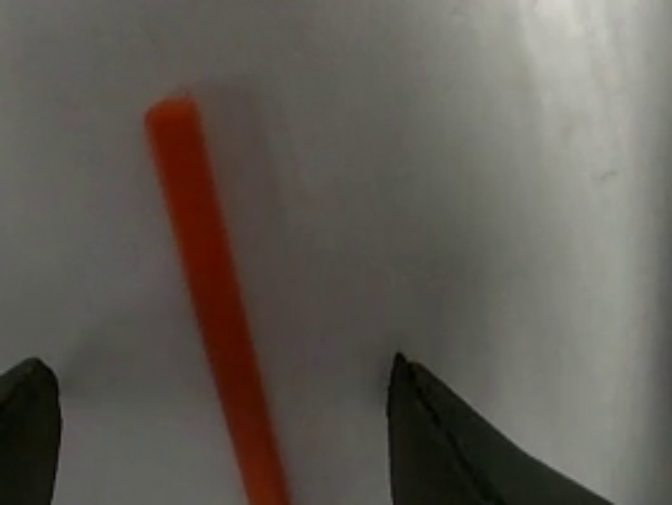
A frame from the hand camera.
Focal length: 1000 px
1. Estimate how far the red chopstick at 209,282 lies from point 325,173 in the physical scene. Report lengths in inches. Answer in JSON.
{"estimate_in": 0.9}
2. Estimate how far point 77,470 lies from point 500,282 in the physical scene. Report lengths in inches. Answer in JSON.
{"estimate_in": 2.8}
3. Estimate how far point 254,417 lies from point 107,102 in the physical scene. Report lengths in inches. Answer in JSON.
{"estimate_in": 2.1}
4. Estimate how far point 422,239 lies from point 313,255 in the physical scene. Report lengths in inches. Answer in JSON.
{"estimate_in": 0.6}
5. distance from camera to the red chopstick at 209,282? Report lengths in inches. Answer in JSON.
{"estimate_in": 5.6}
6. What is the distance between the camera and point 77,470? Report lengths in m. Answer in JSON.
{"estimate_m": 0.155}
